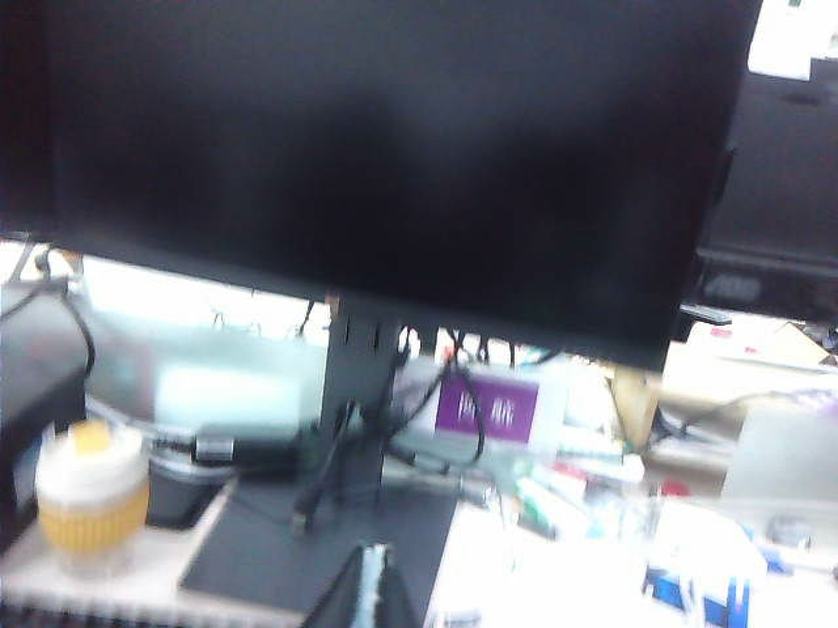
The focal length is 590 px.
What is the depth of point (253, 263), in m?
0.518
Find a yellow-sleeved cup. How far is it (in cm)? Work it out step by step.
Position in the image: (91, 499)
Edges: (92, 420), (92, 554)
Size in the image = 554 - 420 = 134 px
Actual size: about 11.3 cm
Distance = focal length * actual size / size in the image = 590 * 11.3 / 134 = 49.8 cm
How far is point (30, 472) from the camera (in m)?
0.564
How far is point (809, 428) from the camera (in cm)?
66.6
